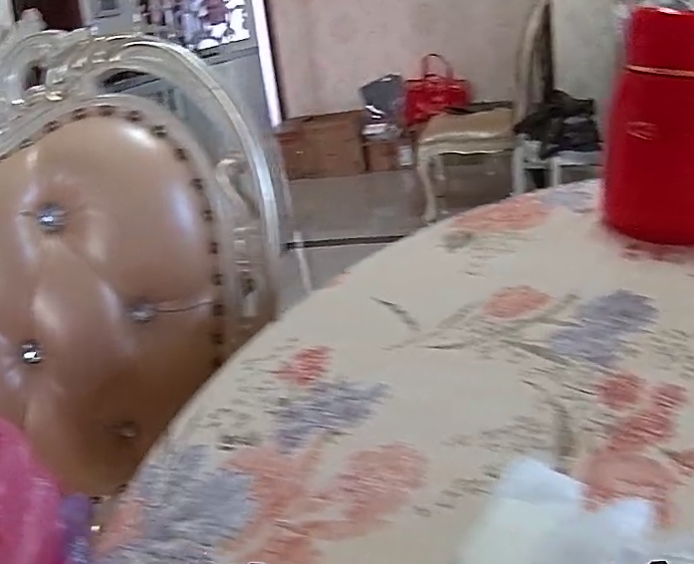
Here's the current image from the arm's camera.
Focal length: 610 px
- Are the camera and point column 363, row 463 separated by more than 0.56 meters?
Options: Yes | No
- No
- Hey, which is nearer the camera, point column 587, row 83 or point column 53, row 338?
Options: point column 53, row 338 | point column 587, row 83
- point column 53, row 338
- Distance of point column 285, row 519 from the lens?
Options: 0.48 meters | 0.12 meters | 0.19 meters | 0.31 meters
- 0.31 meters
